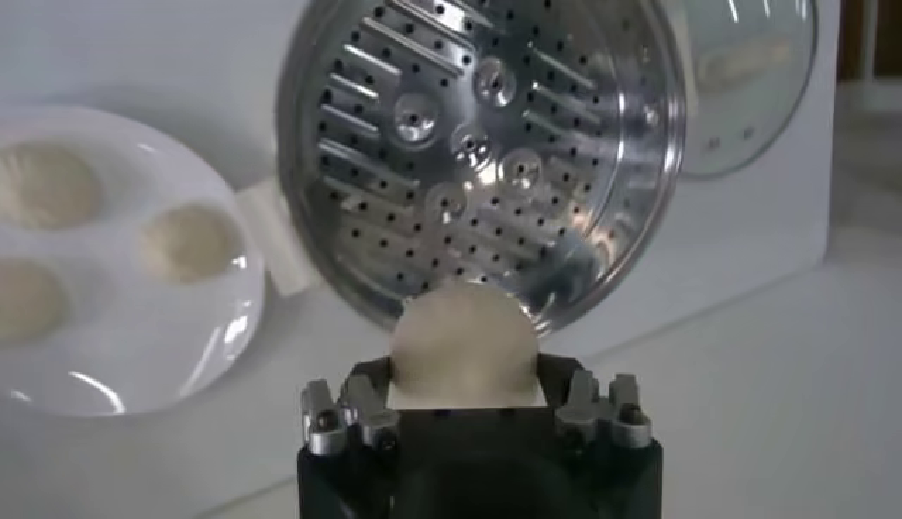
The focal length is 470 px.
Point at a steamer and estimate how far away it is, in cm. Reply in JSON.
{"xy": [486, 148], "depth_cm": 39.3}
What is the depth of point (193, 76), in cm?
44.8
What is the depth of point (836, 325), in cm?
62.6
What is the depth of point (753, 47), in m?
0.519
